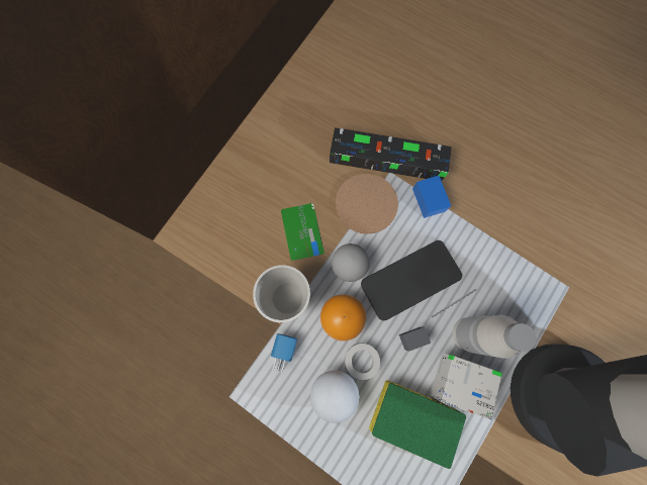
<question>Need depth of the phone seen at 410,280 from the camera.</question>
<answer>roughly 575 mm</answer>
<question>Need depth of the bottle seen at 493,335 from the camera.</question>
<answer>roughly 446 mm</answer>
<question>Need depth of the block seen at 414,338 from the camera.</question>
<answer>roughly 535 mm</answer>
